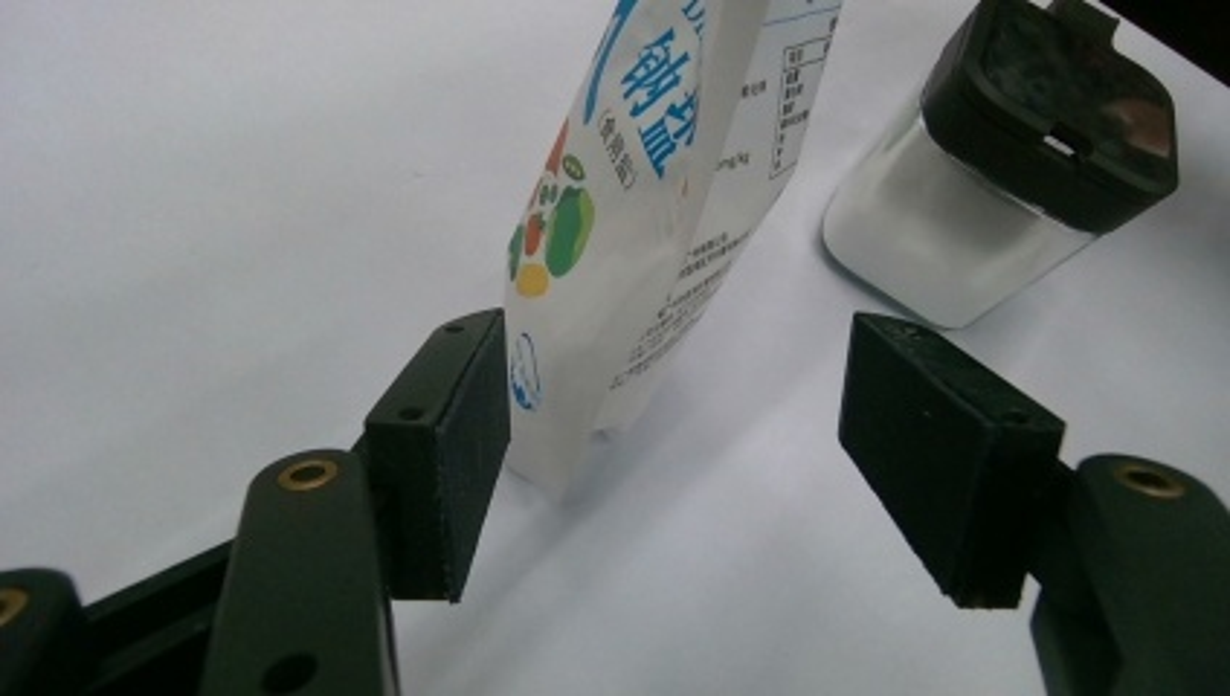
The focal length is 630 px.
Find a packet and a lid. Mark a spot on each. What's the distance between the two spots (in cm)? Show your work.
Packet: pixel (671, 155), depth ≈ 11.5 cm
Lid: pixel (1048, 111), depth ≈ 18.6 cm
Offset in the image plane ≈ 12.4 cm
Depth offset = 18.6 − 11.5 = 7.1 cm
Distance = √(offset in the image plane² + depth offset²) = √(12.4² + 7.1²) = 14.3 cm
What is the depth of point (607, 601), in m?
0.166
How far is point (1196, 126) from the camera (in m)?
0.403
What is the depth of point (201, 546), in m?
0.148
